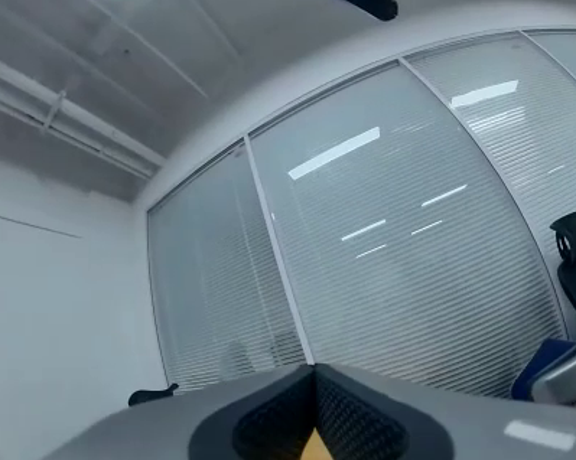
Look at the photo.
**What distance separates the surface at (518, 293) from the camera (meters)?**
Close to 0.564 m.

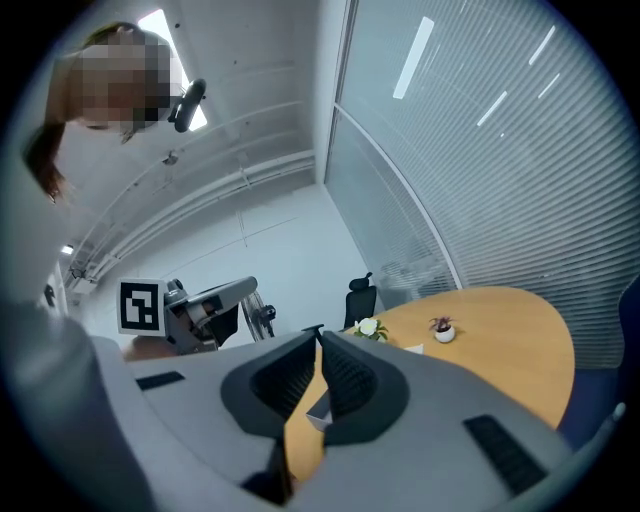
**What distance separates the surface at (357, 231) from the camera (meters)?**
Close to 1.693 m.

